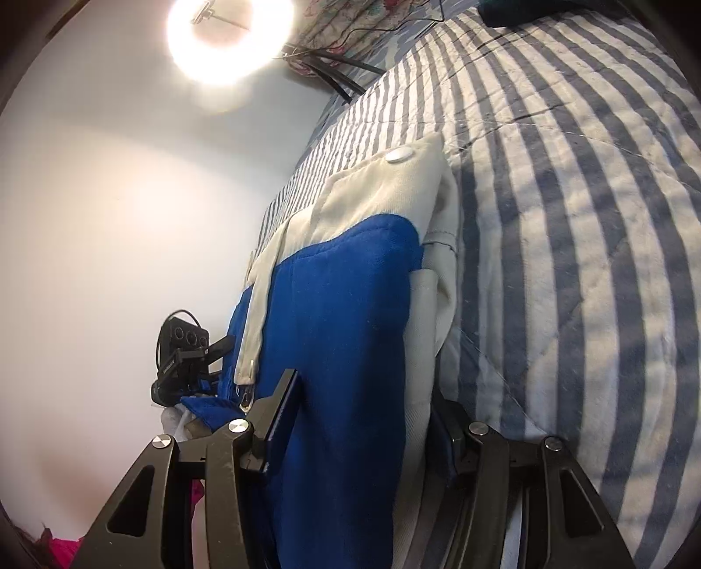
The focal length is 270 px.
<question>Find the depth of the surface at 365,117.</question>
<answer>313 millimeters</answer>
<question>How far into the scene is the surface at 341,388, counting from the camera?</question>
<answer>93 millimeters</answer>
<question>Which has more distance from the camera: the surface at 473,128 or the surface at 163,158?</question>
<answer>The surface at 163,158</answer>
<question>Which is further off, the surface at 536,348 or the surface at 206,253?</question>
<answer>The surface at 206,253</answer>
<question>So how far away from us is the surface at 223,289 in this picture?</question>
<answer>628 millimeters</answer>
<question>What's the length of the vector from the surface at 341,388 to the surface at 365,117?</question>
<answer>368 millimeters</answer>
